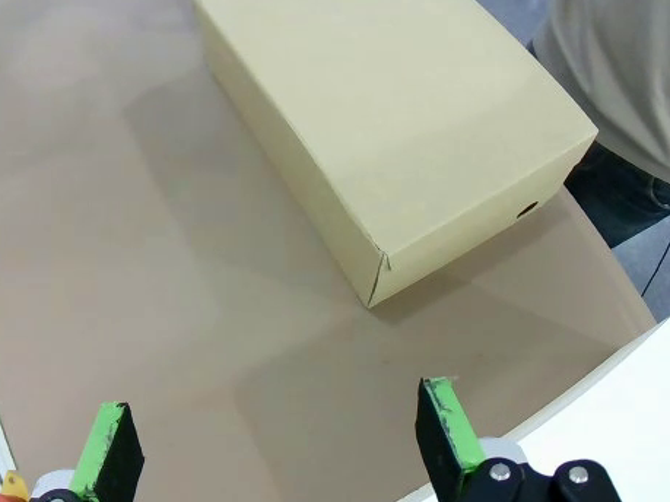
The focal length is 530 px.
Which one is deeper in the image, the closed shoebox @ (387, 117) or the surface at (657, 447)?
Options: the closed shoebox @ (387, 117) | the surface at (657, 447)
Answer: the closed shoebox @ (387, 117)
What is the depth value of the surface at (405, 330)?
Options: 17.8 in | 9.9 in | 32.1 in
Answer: 17.8 in
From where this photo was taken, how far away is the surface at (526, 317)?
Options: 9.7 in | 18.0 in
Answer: 18.0 in
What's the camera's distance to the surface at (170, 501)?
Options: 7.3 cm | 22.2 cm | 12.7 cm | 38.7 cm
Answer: 38.7 cm
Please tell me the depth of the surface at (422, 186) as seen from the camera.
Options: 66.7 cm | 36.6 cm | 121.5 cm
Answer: 36.6 cm
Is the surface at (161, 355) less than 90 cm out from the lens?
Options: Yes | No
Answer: Yes
